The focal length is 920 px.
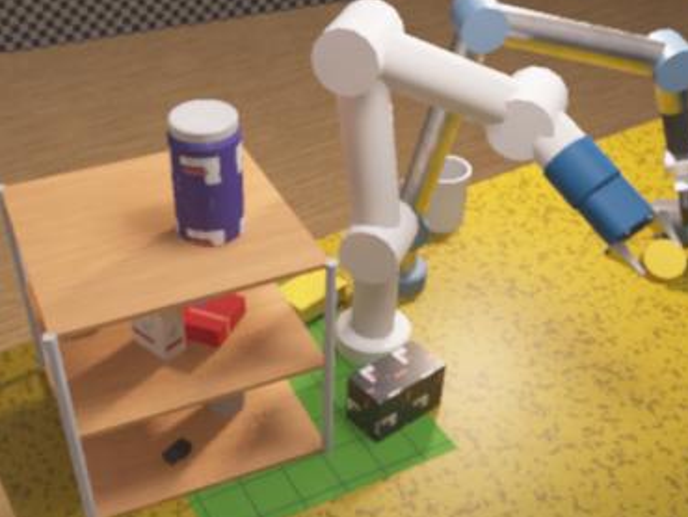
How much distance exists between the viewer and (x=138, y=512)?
1.091 m

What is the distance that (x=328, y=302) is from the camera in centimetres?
102.9

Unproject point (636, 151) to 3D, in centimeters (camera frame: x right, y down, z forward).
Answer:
(55.8, -20.2, 182.8)

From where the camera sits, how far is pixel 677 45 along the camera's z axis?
129.2 centimetres

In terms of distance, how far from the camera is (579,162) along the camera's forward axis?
1125 millimetres

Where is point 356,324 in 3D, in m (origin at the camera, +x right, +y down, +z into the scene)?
(0.016, 0.095, 1.309)

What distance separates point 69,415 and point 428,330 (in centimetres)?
60.6

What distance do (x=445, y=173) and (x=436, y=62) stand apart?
20.77 inches

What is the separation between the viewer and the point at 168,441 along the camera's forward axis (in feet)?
3.856

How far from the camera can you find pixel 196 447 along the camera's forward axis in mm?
1169

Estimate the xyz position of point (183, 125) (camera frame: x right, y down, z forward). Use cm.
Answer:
(-16.6, -13.6, 94.2)

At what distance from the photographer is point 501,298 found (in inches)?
57.14

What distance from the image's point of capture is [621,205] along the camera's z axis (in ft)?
3.666

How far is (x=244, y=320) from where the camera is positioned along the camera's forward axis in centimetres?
114.8

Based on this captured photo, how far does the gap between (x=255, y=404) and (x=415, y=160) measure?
41.6cm
